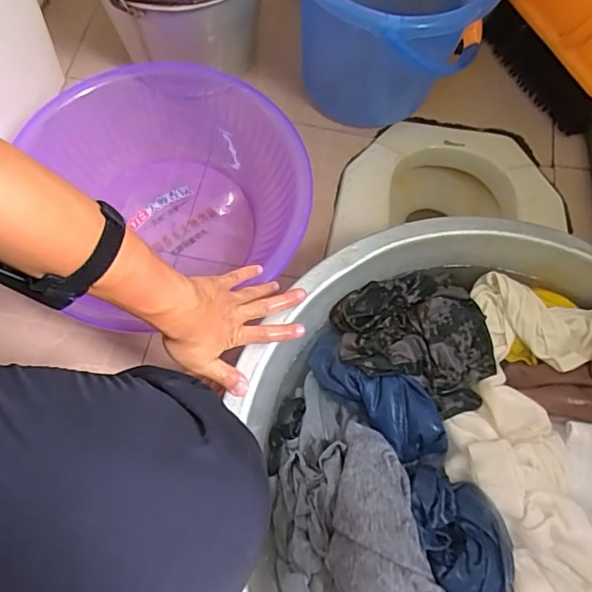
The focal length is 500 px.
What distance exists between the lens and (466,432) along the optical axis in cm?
61.4

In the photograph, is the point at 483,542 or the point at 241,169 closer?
the point at 483,542

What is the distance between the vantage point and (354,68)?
0.767 m

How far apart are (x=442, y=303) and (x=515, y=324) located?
0.305ft

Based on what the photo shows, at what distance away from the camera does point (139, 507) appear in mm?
217

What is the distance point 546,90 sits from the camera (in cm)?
90.5

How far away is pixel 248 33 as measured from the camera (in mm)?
811

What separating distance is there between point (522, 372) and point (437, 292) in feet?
0.465

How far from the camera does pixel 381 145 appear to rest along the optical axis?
0.897 m

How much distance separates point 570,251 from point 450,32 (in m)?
0.331

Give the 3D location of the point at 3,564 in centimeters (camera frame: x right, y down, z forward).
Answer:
(-11.9, 10.8, 21.3)

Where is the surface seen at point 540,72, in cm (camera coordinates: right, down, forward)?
(44.9, -41.3, 90.0)

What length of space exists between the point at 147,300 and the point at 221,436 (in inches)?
8.20

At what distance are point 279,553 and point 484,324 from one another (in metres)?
0.370

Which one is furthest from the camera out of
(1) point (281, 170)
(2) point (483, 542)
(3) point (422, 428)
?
(1) point (281, 170)

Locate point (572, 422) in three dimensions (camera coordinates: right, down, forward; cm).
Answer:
(33.3, 15.0, 62.7)

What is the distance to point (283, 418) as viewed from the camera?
24.71 inches

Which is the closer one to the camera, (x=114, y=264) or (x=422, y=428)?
(x=114, y=264)

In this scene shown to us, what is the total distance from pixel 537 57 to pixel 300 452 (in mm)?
811

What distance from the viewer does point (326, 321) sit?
25.94 inches

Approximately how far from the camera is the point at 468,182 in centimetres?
89.9

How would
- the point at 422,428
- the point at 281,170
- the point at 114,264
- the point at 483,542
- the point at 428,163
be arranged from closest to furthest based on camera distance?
the point at 114,264 < the point at 483,542 < the point at 422,428 < the point at 281,170 < the point at 428,163

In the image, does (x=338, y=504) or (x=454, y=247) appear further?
(x=454, y=247)
